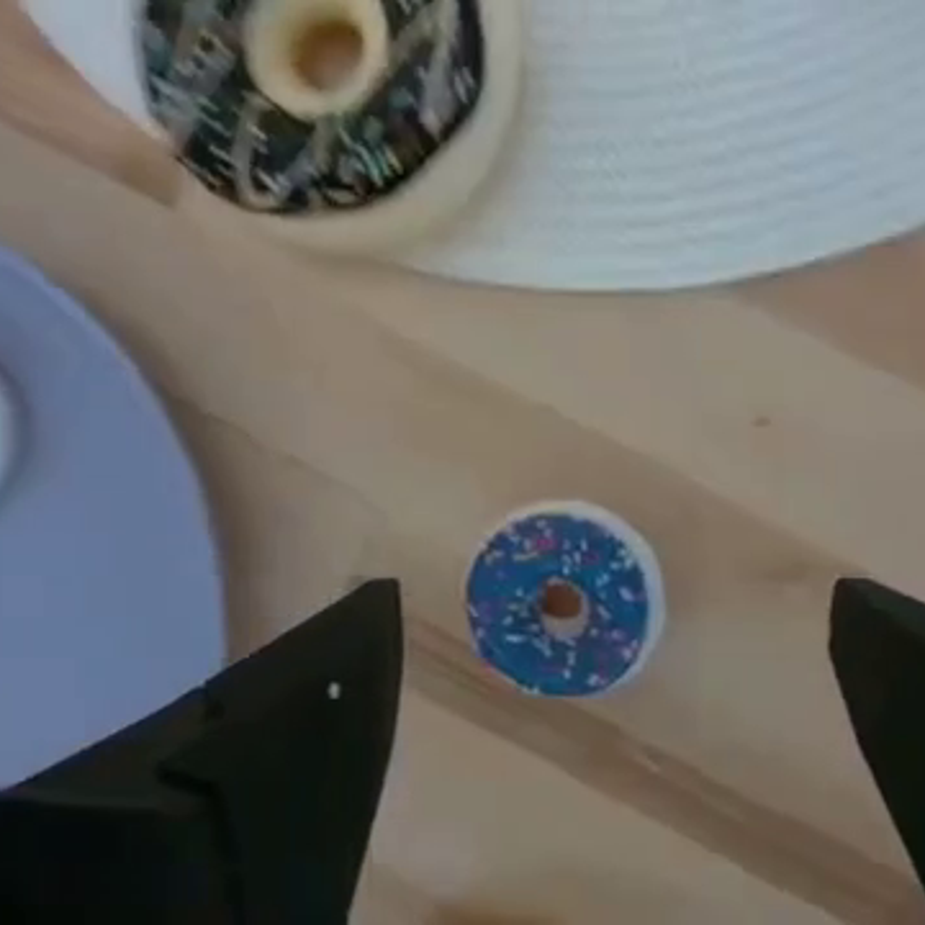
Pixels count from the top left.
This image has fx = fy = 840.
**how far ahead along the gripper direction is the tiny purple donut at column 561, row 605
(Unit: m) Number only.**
0.081

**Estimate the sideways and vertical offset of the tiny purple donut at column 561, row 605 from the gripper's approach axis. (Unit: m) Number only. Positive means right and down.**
-0.006, 0.044

